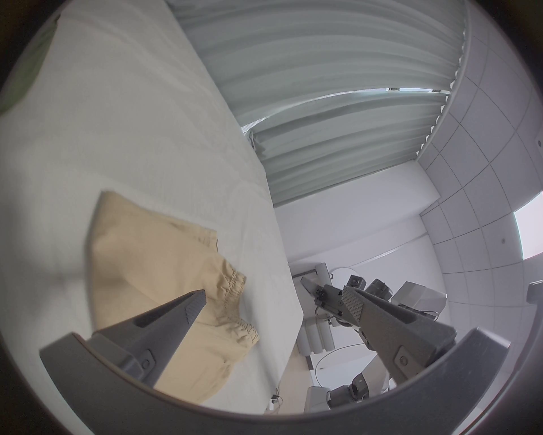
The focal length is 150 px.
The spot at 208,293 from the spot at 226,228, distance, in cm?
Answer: It's about 18.5 cm.
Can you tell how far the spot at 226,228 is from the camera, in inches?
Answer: Depth: 14.5 in.
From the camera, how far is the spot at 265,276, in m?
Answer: About 0.517 m.
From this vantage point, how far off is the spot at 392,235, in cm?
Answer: I'd estimate 211.2 cm.
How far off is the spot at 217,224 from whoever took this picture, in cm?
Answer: Around 33.7 cm.
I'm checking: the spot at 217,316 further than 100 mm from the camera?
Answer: yes
